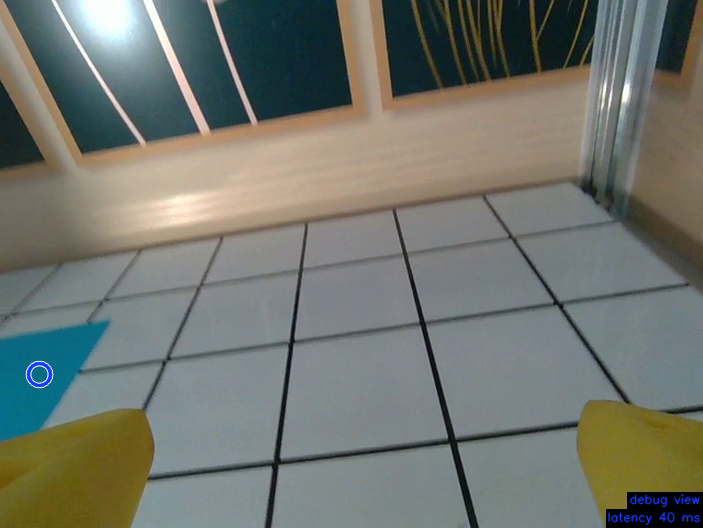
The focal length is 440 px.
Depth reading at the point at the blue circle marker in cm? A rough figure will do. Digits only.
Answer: 35
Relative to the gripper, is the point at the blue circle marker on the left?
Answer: Yes
